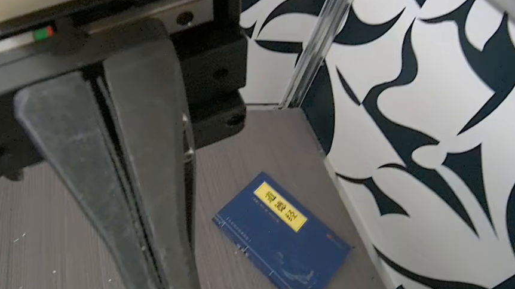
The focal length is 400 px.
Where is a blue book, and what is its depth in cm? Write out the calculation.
Position in the image: (277, 233)
Edges: (234, 198), (329, 280)
Apparent span = √((329 - 234)² + (280 - 198)²) = 125 px
True span ≈ 18.5 cm
Depth = focal length × true span / apparent span = 400 × 18.5 / 125 = 59.2 cm
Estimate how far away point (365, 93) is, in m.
0.722
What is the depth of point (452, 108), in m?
0.561
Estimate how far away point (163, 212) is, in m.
0.104
